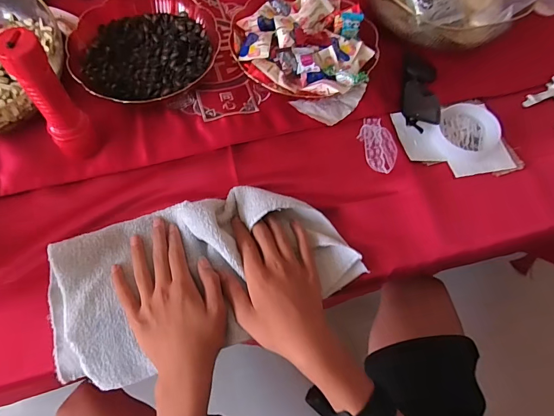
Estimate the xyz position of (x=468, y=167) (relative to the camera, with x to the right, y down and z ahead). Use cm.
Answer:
(24.0, -5.0, 47.8)

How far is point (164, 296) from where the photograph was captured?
0.36 metres

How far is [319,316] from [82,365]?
0.25m

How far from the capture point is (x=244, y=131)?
0.48m

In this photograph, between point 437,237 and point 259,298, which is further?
point 437,237

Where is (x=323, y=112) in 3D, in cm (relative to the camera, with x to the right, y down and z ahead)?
(6.2, -12.8, 50.1)

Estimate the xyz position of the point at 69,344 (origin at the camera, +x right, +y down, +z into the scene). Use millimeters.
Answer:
(-216, 142, 353)

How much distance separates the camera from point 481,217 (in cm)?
46.4

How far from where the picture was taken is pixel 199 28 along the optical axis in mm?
511

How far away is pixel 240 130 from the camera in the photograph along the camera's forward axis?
1.564ft

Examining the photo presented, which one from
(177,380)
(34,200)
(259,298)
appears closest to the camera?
(177,380)

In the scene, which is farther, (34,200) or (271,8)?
(271,8)

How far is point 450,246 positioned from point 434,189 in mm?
74

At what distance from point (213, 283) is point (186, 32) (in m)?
0.36

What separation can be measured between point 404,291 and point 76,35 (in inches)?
22.89

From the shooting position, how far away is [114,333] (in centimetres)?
36.5

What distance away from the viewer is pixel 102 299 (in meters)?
0.38

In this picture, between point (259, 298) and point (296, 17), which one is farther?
point (296, 17)

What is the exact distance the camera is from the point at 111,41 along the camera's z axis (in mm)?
496

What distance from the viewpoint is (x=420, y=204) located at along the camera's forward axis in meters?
0.46

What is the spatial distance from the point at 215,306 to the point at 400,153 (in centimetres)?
30.0

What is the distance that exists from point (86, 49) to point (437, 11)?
0.47m

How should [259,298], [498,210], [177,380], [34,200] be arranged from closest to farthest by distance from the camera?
[177,380] → [259,298] → [34,200] → [498,210]
